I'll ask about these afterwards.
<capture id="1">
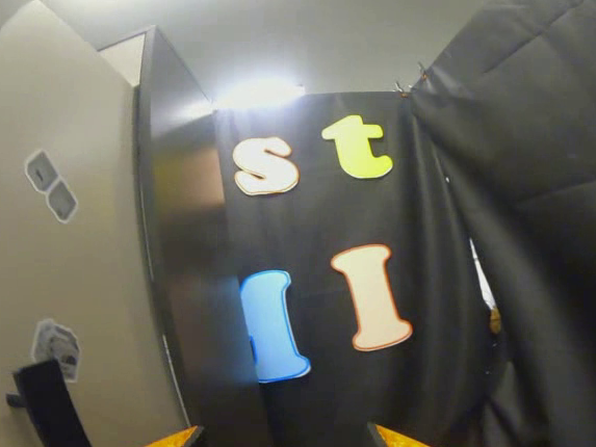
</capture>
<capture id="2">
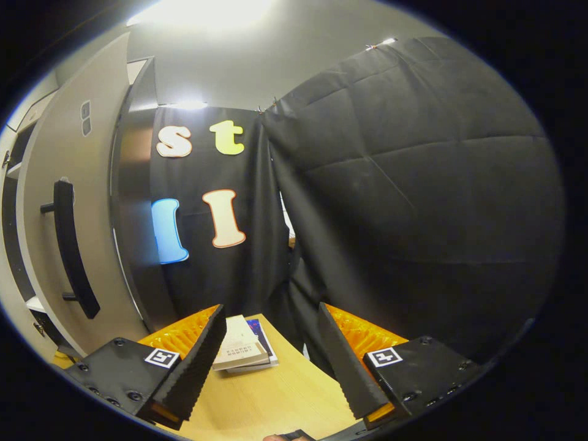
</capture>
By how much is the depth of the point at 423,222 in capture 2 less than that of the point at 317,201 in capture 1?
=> 478 mm
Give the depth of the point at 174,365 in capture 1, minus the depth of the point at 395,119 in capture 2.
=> -201 mm
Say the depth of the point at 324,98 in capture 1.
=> 1165 mm
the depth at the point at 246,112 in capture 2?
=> 1120 mm
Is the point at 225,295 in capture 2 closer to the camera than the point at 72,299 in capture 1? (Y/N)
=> N
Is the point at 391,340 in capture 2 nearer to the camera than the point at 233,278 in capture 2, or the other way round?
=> the point at 391,340 in capture 2
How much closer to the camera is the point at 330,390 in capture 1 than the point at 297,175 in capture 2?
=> 192 mm
